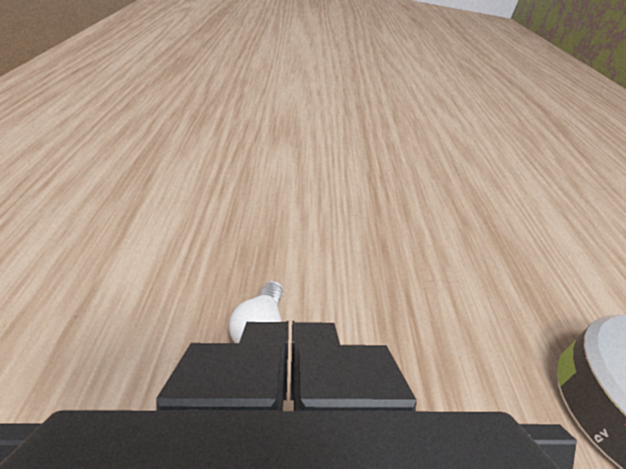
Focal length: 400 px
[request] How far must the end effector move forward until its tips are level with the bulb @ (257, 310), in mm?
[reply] 61 mm
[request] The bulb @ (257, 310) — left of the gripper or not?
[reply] yes
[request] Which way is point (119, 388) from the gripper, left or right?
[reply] left
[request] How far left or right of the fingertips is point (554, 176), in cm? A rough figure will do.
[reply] right: 28 cm
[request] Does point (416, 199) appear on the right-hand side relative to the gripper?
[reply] yes
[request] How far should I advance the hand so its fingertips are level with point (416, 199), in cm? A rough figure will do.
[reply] 21 cm
